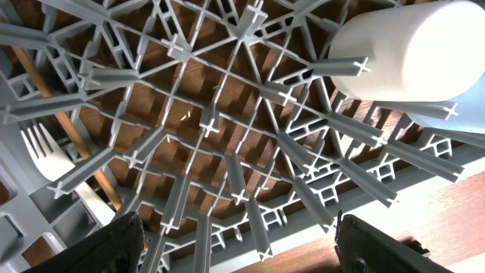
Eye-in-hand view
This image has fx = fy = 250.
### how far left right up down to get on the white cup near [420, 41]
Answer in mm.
Jog 102 mm right and 63 mm up.

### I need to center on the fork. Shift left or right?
The answer is left.

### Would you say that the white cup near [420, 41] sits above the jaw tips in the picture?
Yes.

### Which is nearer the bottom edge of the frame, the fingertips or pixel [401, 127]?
The fingertips are closer to the bottom edge than pixel [401, 127].

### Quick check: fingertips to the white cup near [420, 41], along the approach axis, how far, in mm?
The white cup near [420, 41] is 77 mm ahead.

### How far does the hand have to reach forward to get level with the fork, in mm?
Estimated 98 mm.

